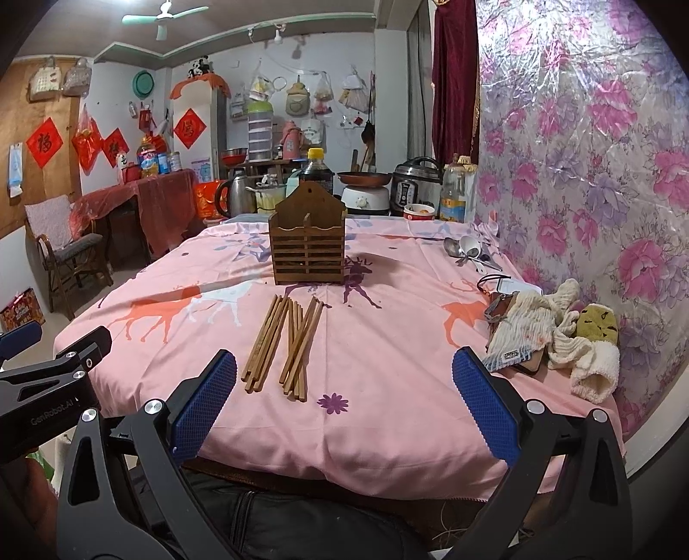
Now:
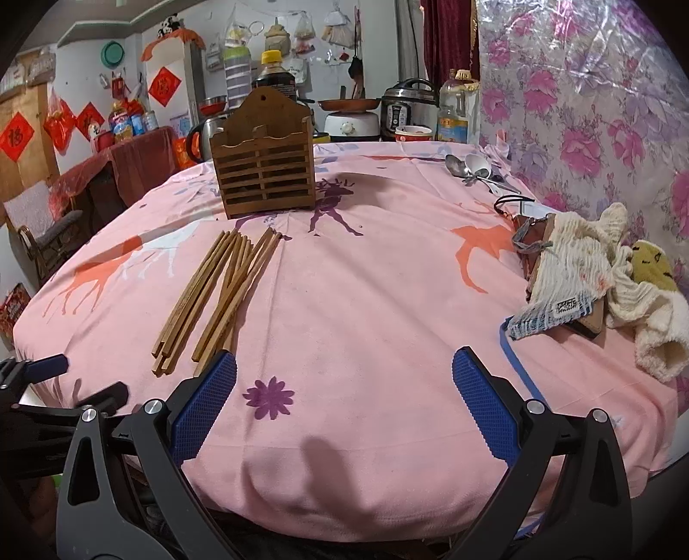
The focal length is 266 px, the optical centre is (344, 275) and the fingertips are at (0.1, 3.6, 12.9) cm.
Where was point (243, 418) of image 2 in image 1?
[321, 414]
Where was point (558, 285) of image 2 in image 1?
[506, 343]
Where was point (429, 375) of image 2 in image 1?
[424, 391]
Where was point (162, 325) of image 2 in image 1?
[245, 360]
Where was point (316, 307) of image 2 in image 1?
[353, 354]
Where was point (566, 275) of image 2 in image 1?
[513, 336]
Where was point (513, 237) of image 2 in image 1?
[486, 310]
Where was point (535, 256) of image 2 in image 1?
[496, 324]
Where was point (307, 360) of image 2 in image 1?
[352, 384]
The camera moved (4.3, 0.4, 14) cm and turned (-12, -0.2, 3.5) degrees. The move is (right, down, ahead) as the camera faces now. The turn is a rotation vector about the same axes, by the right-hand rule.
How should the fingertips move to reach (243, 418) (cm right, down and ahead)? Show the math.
In image 1: (321, 414)
Lens distortion: too large to triangulate
Depth by eye ≈ 13.9 cm
Right of the camera ≈ -6.3 cm
Down from the camera ≈ 8.9 cm
From the fingertips = (right, down, depth) − fingertips = (-6.3, 8.9, 13.9) − (0.1, 3.6, 12.9) = (-6.4, 5.3, 1.0) cm
Between the fingers? no
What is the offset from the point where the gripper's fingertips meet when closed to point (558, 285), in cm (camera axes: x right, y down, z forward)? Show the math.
In image 1: (506, 343)
Lens distortion: too large to triangulate
Depth by eye ≈ 16.4 cm
Right of the camera ≈ 17.4 cm
Down from the camera ≈ 0.9 cm
From the fingertips = (right, down, depth) − fingertips = (17.4, 0.9, 16.4) − (0.1, 3.6, 12.9) = (17.3, -2.7, 3.5) cm
Between the fingers? no
